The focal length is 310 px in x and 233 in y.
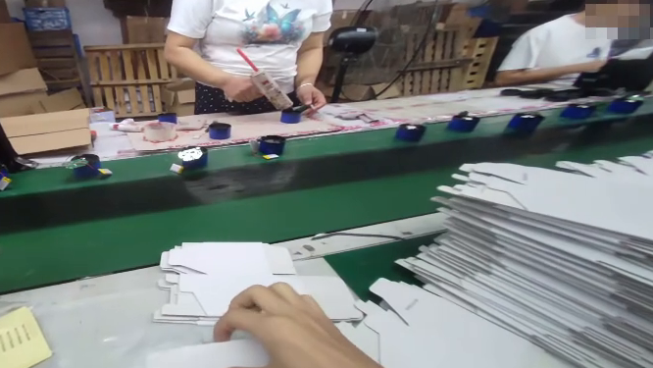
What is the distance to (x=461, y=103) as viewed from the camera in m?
1.379

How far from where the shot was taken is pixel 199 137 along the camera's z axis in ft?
2.488

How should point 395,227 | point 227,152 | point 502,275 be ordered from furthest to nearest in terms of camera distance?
point 227,152 → point 395,227 → point 502,275

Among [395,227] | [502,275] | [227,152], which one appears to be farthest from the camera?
[227,152]

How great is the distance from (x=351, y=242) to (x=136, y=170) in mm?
437

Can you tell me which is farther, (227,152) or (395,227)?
(227,152)

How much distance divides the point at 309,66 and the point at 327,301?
0.996 meters

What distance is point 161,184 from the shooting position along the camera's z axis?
0.549 m

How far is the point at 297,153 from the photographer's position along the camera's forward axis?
772 mm

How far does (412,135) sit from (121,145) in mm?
748

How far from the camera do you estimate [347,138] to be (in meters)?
0.907

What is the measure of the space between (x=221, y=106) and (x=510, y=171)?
795mm

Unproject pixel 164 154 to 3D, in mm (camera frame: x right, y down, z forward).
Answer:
(-348, -88, 637)

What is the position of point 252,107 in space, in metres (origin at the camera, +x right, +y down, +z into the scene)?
(-0.225, -0.335, 1.021)

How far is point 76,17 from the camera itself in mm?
2253

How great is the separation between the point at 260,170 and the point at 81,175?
0.383 metres

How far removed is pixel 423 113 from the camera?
1199 millimetres

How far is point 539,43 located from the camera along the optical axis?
6.085 ft

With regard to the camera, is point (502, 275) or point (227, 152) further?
point (227, 152)

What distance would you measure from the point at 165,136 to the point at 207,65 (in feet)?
1.077

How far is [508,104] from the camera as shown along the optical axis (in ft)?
4.797

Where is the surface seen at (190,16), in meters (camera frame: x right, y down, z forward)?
(-0.345, -0.620, 0.771)
